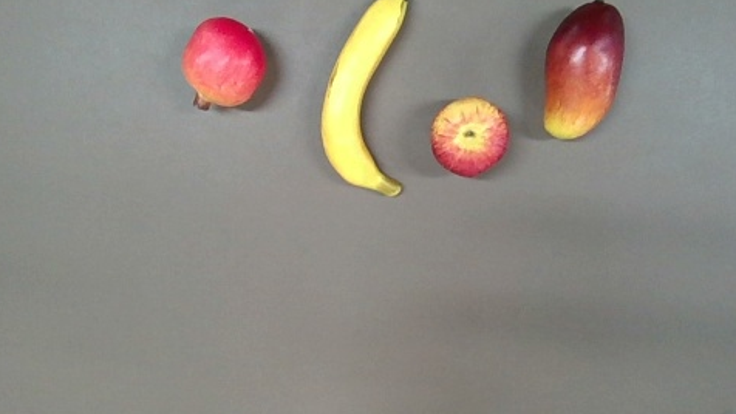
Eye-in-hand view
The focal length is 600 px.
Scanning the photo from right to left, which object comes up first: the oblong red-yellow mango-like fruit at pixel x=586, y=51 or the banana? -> The oblong red-yellow mango-like fruit.
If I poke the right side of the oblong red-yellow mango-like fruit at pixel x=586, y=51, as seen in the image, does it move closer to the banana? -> Yes.
